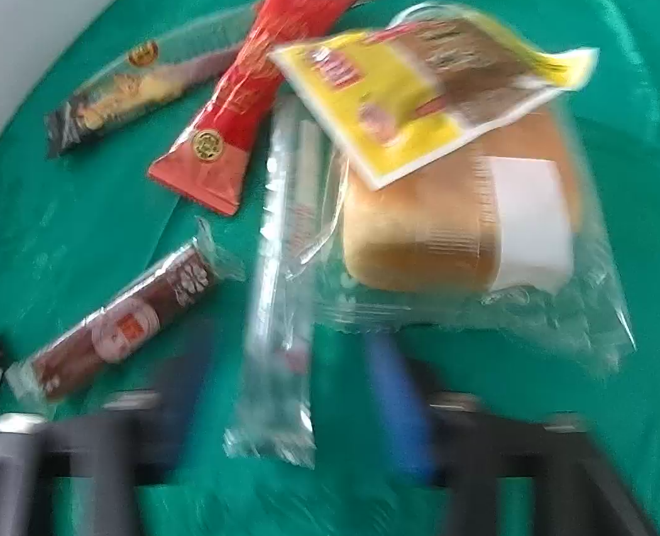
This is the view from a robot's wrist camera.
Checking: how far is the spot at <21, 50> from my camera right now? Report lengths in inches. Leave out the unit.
7.3
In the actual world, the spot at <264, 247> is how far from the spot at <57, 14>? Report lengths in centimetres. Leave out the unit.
27.9
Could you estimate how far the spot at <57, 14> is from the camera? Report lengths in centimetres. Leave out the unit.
20.2
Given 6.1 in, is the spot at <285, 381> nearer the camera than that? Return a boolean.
True
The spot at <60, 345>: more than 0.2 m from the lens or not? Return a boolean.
False
